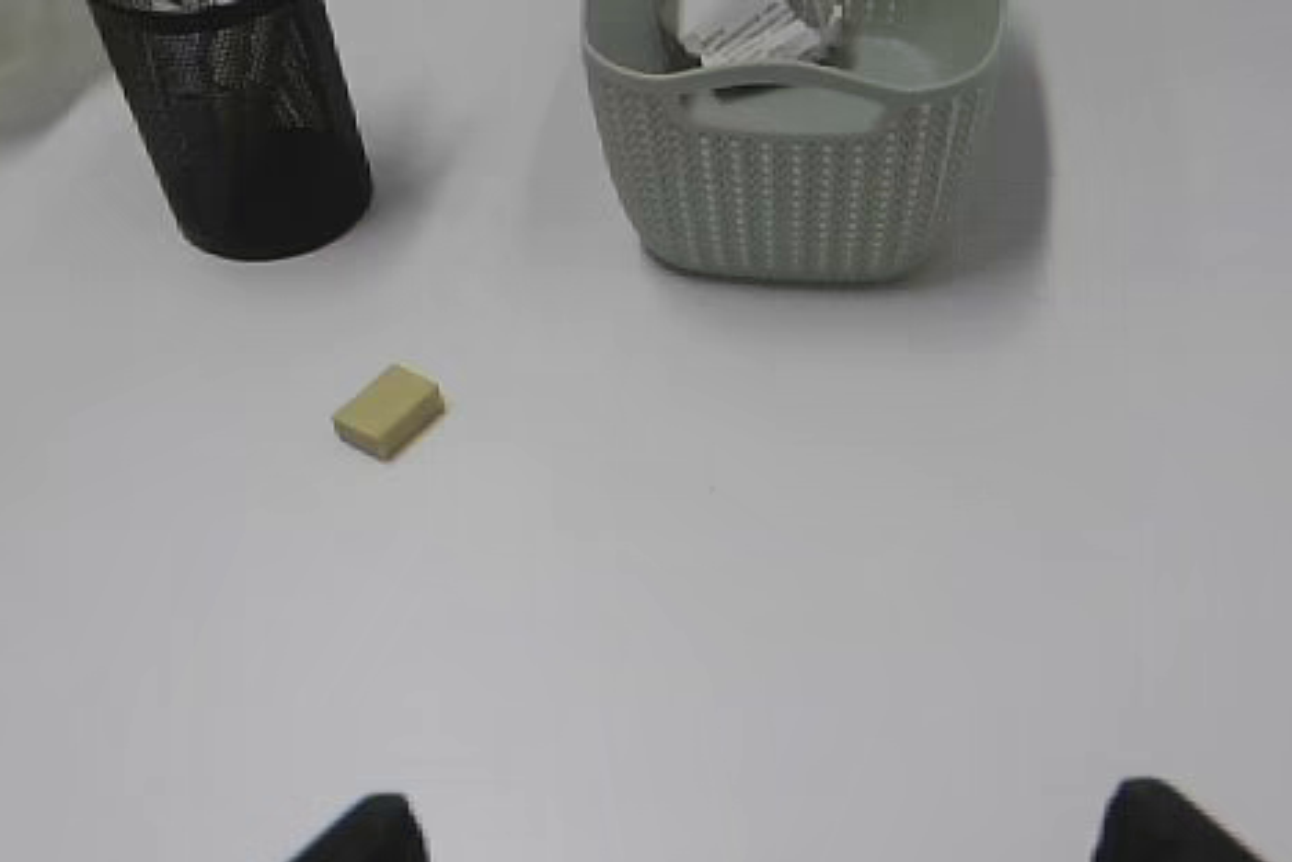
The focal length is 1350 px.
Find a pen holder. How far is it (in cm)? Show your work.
Position in the image: (230, 125)
Edge pixels: (143, 142), (345, 86)
Size in pixels = sqrt((345 - 143)^2 + (142 - 86)^2) = 210 px
Real size ≈ 7.6 cm
Distance = focal length * real size / size in pixels = 1350 * 7.6 / 210 = 48.9 cm
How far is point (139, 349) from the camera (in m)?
0.50
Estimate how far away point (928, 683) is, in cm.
40.8
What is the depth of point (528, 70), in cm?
60.7
